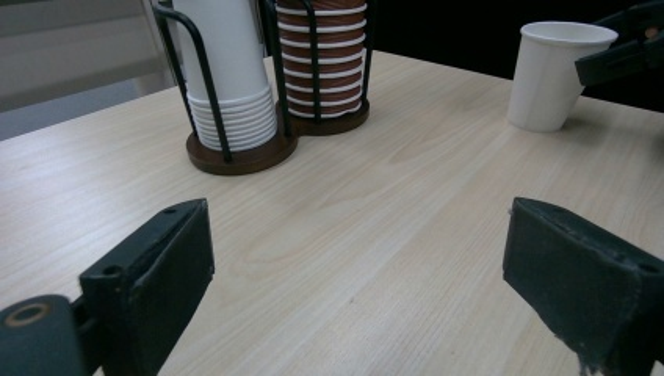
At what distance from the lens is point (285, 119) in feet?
1.038

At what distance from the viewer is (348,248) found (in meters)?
0.228

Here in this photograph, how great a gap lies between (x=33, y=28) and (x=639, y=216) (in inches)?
66.57

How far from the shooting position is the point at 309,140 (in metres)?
0.345

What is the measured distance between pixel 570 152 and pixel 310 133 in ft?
0.817

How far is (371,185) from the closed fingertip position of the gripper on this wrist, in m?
0.171

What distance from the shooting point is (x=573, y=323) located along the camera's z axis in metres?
0.072

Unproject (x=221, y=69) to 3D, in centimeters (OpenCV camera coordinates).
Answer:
(-8.7, -9.3, 26.6)

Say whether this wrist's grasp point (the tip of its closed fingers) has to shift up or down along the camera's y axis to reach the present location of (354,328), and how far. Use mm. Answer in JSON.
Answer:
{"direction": "down", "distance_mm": 68}

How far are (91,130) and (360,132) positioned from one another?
0.297m

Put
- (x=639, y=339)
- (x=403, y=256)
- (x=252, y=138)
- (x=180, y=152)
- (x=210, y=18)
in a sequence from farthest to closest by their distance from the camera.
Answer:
(x=180, y=152) > (x=252, y=138) > (x=210, y=18) > (x=403, y=256) > (x=639, y=339)

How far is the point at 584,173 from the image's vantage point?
29.0 centimetres

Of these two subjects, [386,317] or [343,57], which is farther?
[343,57]

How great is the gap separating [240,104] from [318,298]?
0.173 metres

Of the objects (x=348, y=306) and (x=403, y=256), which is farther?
(x=403, y=256)

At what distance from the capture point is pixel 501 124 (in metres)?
0.362

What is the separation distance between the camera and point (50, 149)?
1.119 ft

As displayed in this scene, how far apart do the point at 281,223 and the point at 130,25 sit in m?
1.532

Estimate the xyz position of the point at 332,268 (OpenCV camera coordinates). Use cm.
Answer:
(0.0, 5.1, 21.5)

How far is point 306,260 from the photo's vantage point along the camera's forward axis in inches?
8.69

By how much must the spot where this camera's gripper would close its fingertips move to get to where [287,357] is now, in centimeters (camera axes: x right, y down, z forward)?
(-3.2, 7.8, 5.7)

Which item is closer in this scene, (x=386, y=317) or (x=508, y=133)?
(x=386, y=317)

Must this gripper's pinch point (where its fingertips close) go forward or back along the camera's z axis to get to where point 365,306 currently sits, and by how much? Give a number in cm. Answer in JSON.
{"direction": "forward", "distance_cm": 7.9}

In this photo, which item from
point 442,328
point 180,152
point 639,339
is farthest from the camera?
point 180,152

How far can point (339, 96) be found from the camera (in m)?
0.338

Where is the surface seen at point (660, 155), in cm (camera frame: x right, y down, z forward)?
(29.9, -3.0, 30.8)

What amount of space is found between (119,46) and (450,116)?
4.926 feet
